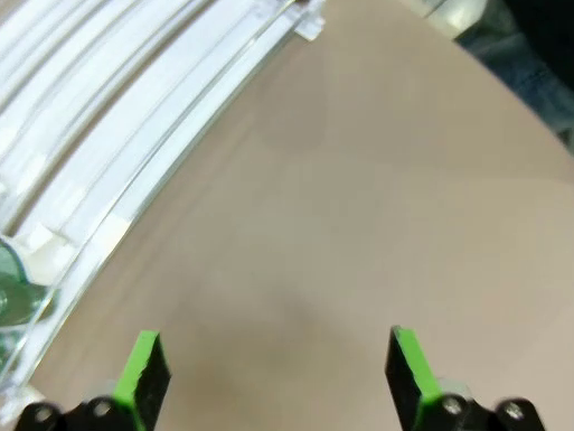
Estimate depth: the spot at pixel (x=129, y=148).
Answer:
It's about 267 millimeters away.
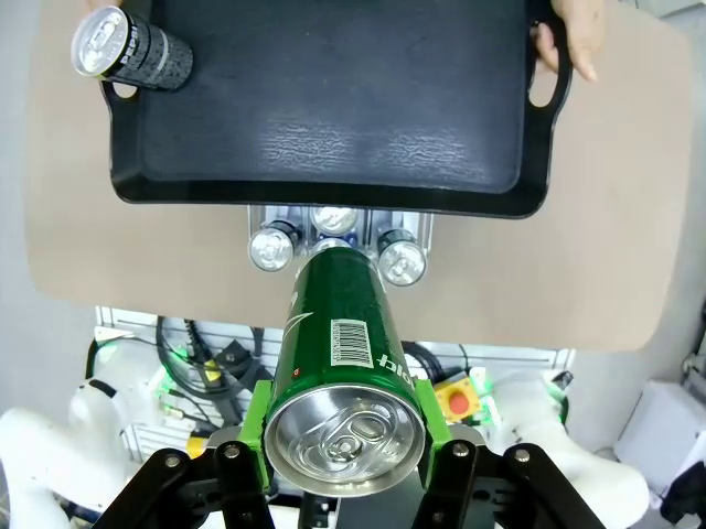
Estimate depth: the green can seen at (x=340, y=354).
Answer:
It's about 112 millimeters away.
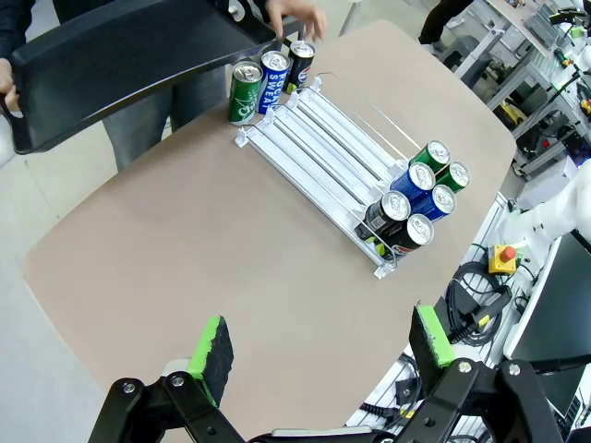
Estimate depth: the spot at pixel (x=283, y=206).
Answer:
It's about 602 millimeters away.
